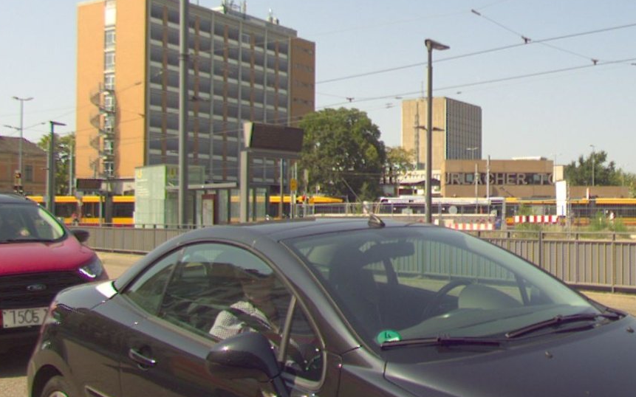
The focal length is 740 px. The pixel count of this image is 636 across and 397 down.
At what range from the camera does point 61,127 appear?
3081 cm

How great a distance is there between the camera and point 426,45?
1456 cm

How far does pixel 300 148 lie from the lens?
20.7 metres

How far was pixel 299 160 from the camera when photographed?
2077cm

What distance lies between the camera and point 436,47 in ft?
48.1
